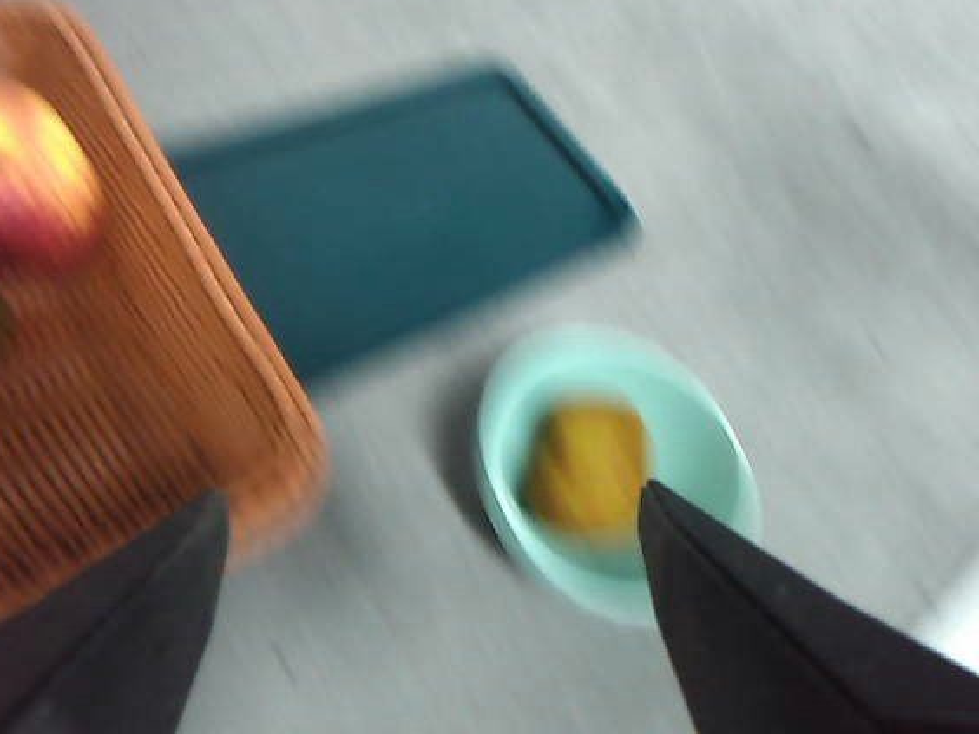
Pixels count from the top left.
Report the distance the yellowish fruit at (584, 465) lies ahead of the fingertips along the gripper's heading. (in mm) ~189 millimeters
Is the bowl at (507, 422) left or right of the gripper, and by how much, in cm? right 3.1 centimeters
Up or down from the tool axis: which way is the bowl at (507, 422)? down
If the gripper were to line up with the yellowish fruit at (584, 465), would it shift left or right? right
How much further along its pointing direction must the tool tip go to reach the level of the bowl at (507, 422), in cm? ~21.2 centimeters
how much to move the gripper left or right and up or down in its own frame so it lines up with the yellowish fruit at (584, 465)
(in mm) right 62 millimeters and down 106 millimeters
